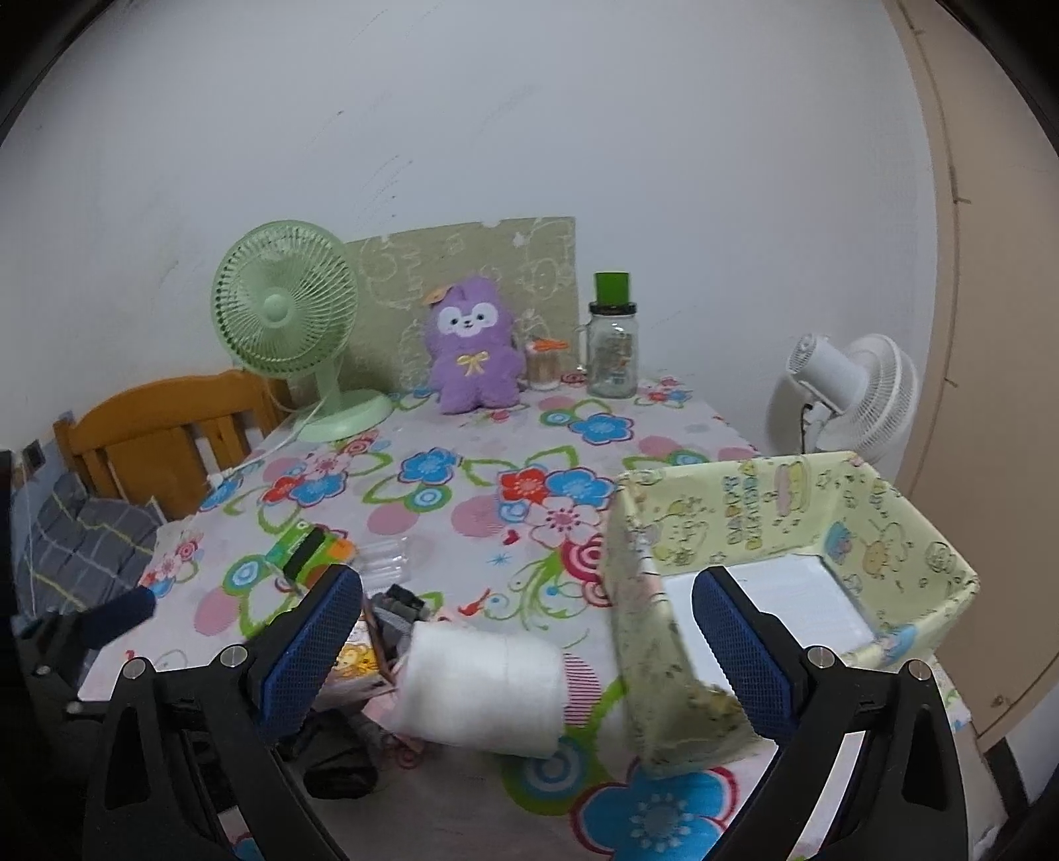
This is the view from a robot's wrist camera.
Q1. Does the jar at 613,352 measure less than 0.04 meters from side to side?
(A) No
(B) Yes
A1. A

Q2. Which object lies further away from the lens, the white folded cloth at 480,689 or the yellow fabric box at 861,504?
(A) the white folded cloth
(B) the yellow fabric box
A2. B

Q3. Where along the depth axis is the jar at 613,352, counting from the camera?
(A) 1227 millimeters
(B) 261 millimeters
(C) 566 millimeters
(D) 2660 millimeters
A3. C

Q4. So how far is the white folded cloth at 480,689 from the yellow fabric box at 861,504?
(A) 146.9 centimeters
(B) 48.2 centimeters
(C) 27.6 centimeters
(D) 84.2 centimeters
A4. C

